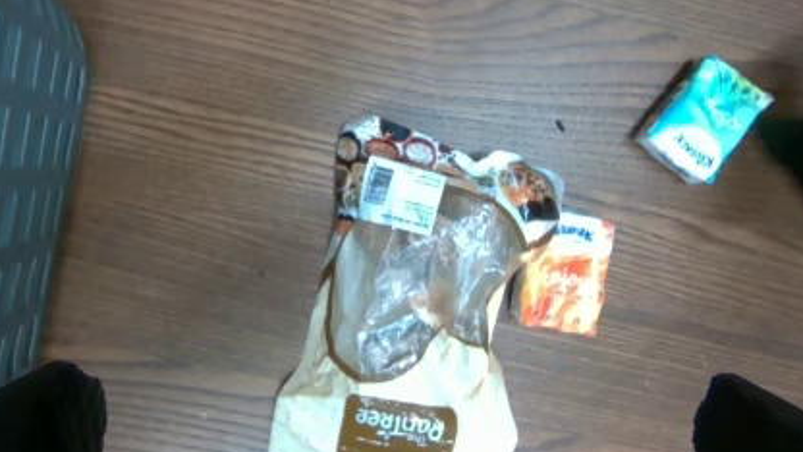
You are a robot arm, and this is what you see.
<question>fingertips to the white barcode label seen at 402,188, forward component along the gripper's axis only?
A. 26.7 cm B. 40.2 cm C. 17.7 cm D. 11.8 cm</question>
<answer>A</answer>
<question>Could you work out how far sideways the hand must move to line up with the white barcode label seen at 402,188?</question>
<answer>Right 0.4 cm.</answer>
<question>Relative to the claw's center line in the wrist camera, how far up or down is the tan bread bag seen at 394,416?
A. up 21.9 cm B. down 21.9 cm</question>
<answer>B</answer>
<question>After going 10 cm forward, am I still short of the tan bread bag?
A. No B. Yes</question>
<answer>B</answer>
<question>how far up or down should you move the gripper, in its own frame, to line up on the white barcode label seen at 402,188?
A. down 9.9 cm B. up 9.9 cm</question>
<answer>A</answer>
